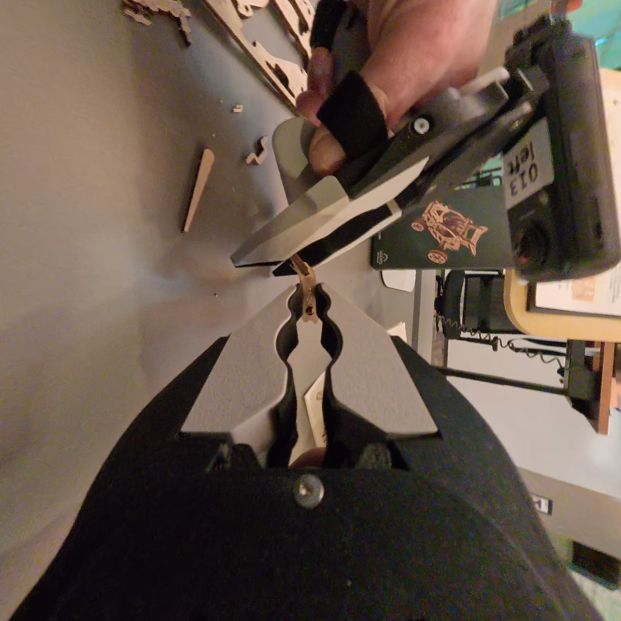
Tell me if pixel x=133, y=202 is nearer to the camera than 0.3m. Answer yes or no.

yes

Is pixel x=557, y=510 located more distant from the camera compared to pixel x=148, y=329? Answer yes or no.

yes

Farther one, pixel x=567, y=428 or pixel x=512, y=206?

I think pixel x=567, y=428.

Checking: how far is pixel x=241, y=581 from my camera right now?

I'd say 0.039m.

